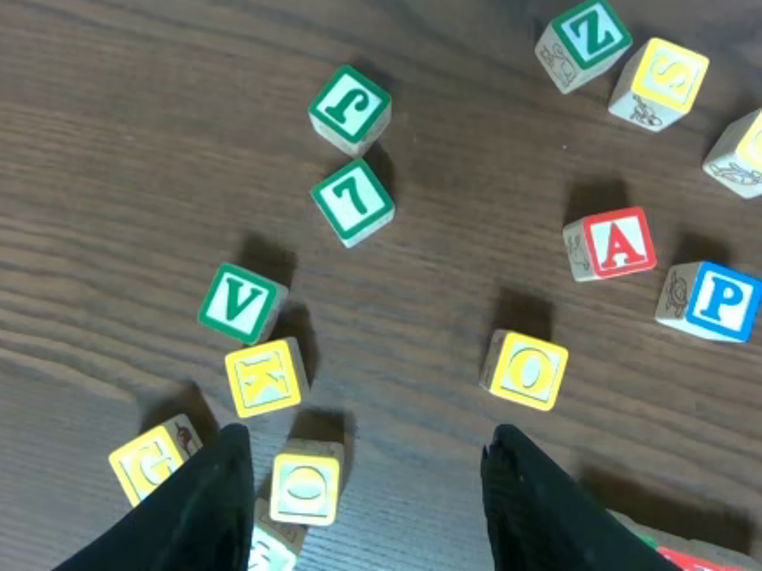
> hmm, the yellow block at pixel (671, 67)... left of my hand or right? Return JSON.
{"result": "right"}
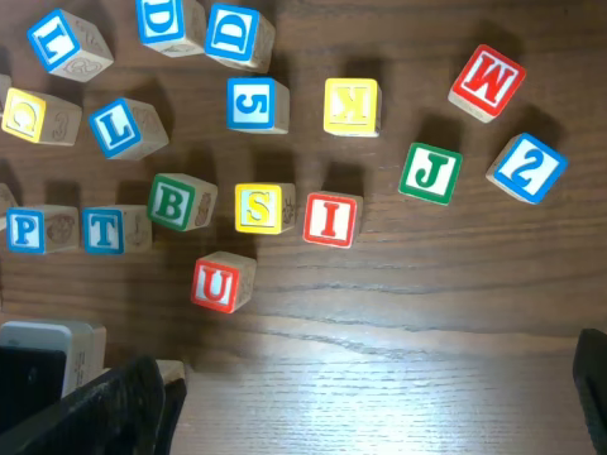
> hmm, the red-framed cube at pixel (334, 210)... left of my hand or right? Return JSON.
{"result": "left"}
